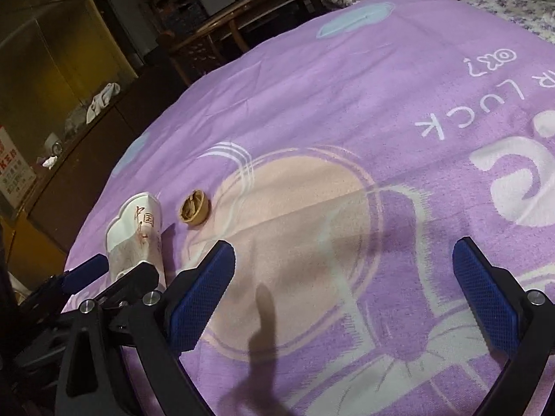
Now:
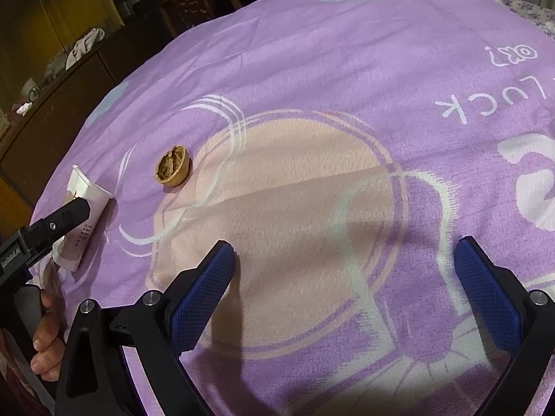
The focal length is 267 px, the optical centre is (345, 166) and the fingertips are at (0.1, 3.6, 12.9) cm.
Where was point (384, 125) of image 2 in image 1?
[368, 152]
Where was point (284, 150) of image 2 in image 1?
[284, 184]
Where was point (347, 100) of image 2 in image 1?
[337, 133]
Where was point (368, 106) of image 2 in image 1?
[355, 136]
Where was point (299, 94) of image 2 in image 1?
[296, 132]
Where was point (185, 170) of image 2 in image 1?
[205, 210]
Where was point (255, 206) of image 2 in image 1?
[260, 233]
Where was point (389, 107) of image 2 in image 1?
[373, 134]
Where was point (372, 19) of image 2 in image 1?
[360, 49]
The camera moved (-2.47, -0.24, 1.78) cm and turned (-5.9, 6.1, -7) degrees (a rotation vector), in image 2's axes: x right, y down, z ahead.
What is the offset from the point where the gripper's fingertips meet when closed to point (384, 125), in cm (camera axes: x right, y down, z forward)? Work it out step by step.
Match in image 1: (368, 152)
Lens distortion: small
Without the rotation = (368, 152) rotated by (5.9, -6.1, 7) degrees = (343, 126)
Disparity in x = 343 − 384 = -41 px
Pixels from centre = 343 − 345 = -2 px
Depth = (focal length × move right − pixels from centre × move ahead) ÷ disparity = (267 × (-2.47) − (-2) × 1.78) ÷ (-41) = (-659.49 − (-3.56)) ÷ (-41) = -655.93 ÷ (-41) = 16.0 cm
Right of the camera = (x − centre x) × depth ÷ focal length = (384 − 345) × 16.0 ÷ 267 = 2.3 cm
Down from the camera = (y − centre y) × depth ÷ focal length = (125 − 166) × 16.0 ÷ 267 = -2.5 cm
From the fingertips = (right, down, depth) − fingertips = (2.3, -2.5, 16.0) − (0.1, 3.6, 12.9) = (2.2, -6.1, 3.1) cm
Between the fingers? no
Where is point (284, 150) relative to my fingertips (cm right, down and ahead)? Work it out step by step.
Match in image 1: (284, 184)
Lens distortion: small
Without the rotation = (284, 184) rotated by (5.9, -6.1, 7) degrees = (253, 147)
Disparity in x = 253 − 284 = -31 px
Pixels from centre = 253 − 345 = -92 px
Depth = (focal length × move right − pixels from centre × move ahead) ÷ disparity = (267 × (-2.47) − (-92) × 1.78) ÷ (-31) = (-659.49 − (-163.76)) ÷ (-31) = -495.73 ÷ (-31) = 16.0 cm
Right of the camera = (x − centre x) × depth ÷ focal length = (284 − 345) × 16.0 ÷ 267 = -3.7 cm
Down from the camera = (y − centre y) × depth ÷ focal length = (150 − 166) × 16.0 ÷ 267 = -1.0 cm
From the fingertips = (right, down, depth) − fingertips = (-3.7, -1.0, 16.0) − (0.1, 3.6, 12.9) = (-3.8, -4.6, 3.1) cm
Between the fingers? no
